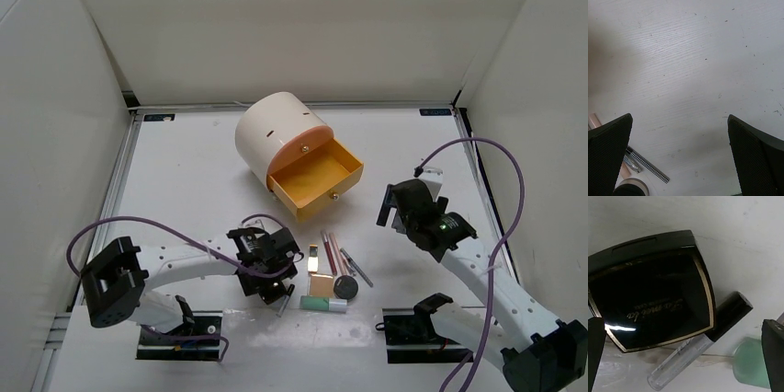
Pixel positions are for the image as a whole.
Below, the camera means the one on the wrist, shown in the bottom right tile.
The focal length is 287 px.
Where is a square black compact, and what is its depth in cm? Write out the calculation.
Pixel: (650, 294)
Endpoints: (592, 310), (707, 274)
Apparent size = √((707 - 592)² + (310 - 274)²) = 121 px
Physical size ≈ 6.4 cm
Depth = focal length × physical size / apparent size = 287 × 6.4 / 121 = 15.2 cm
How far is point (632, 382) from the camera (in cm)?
21.8
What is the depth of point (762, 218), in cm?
15.6
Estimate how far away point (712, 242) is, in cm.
15.9
